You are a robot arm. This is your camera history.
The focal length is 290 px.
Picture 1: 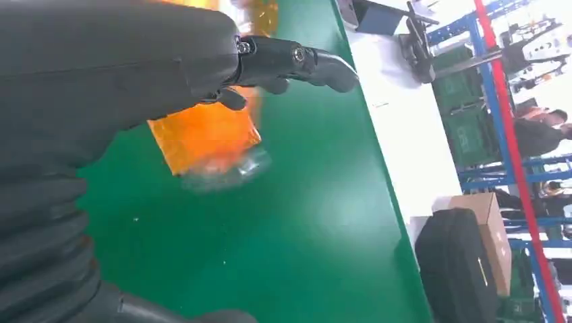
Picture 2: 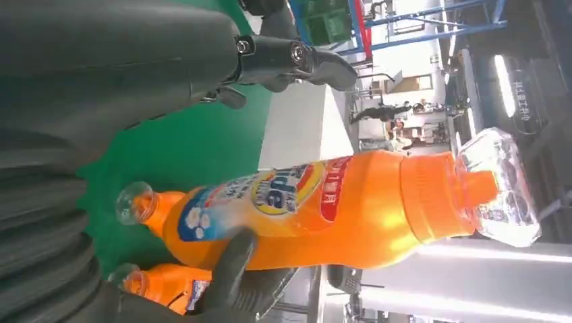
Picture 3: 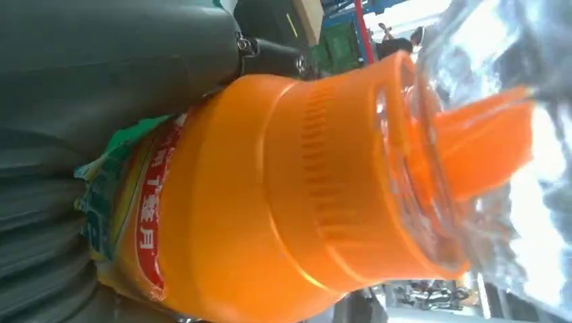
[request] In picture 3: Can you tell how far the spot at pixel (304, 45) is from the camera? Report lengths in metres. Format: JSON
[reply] {"value_m": 0.845}
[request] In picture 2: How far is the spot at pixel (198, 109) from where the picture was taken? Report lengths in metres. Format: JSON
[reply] {"value_m": 0.579}
